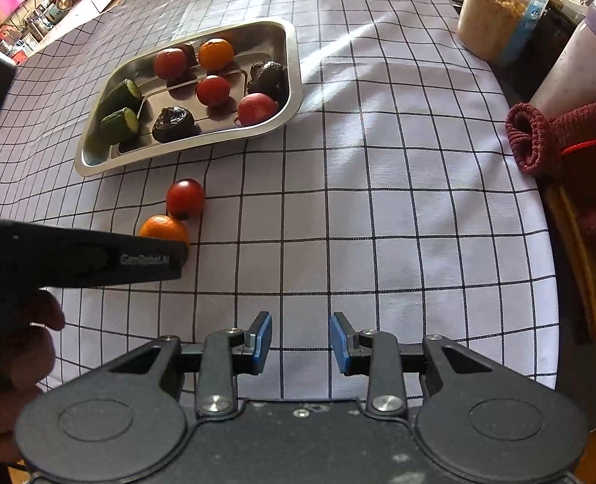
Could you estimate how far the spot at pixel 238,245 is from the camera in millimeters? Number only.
233
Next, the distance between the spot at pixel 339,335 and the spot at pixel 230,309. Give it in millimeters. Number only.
132
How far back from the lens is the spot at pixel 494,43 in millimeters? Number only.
236
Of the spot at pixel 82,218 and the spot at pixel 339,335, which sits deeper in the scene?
spot at pixel 82,218
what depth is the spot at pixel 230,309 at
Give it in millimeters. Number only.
219
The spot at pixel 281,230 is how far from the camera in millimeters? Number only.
232
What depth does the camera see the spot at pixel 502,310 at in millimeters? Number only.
192
